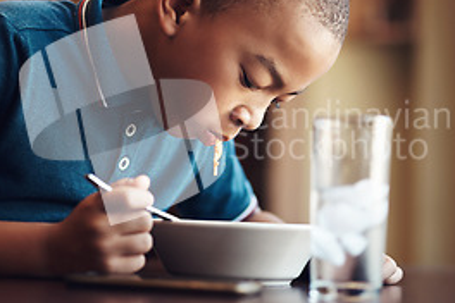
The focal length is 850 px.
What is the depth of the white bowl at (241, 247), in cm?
79.2
